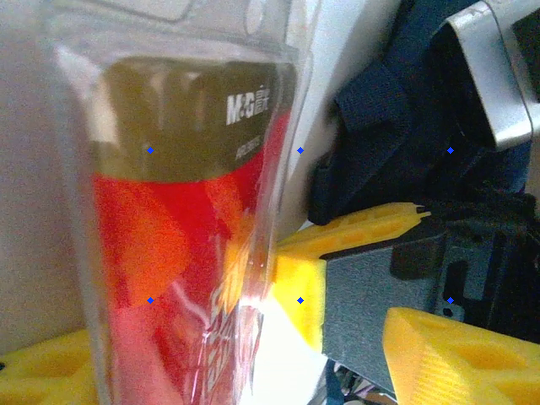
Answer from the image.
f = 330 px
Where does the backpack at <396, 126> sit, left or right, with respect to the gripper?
right

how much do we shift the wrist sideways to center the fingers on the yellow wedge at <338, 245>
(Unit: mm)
22 millimetres right

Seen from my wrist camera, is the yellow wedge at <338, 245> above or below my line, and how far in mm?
6 millimetres up

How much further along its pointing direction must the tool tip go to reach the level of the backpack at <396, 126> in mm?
61 millimetres

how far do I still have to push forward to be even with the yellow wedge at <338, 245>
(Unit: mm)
30 millimetres

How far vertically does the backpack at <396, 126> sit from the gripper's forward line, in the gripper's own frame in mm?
41 millimetres up

